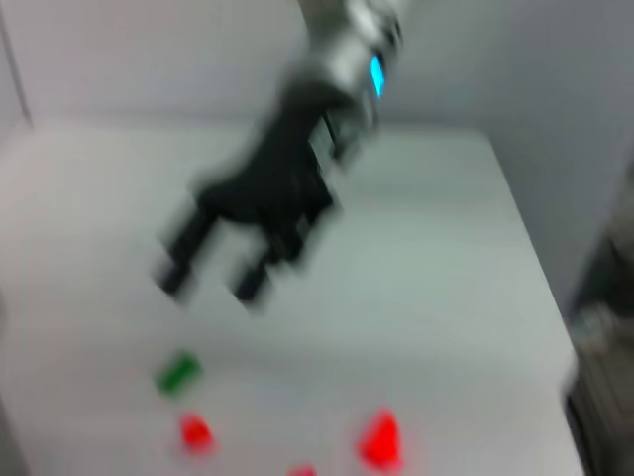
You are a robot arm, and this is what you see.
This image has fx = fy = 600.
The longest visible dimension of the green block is 0.04 m.
